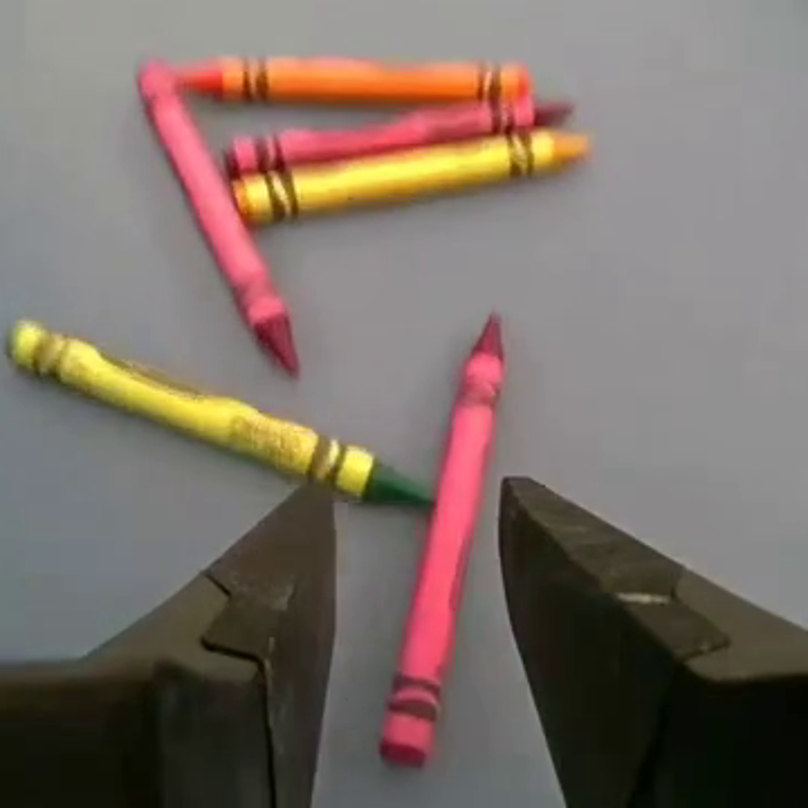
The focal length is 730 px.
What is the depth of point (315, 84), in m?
0.185
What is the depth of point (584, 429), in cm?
15.6
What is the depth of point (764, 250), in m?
0.181
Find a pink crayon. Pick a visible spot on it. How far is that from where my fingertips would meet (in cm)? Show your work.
Where the fingertips would meet: at (416, 527), depth ≈ 10.9 cm
Pink crayon: at (443, 542), depth ≈ 13.8 cm
Forward = object depth - fingertip depth = 13.8 - 10.9 = 2.9 cm
Right of the fingertips ≈ 0.8 cm
Down from the fingertips ≈ 0.8 cm
Total distance = sqrt(forward^2 + right^2 + down^2) = sqrt(2.9^2 + 0.8^2 + 0.8^2) = 3.1 cm
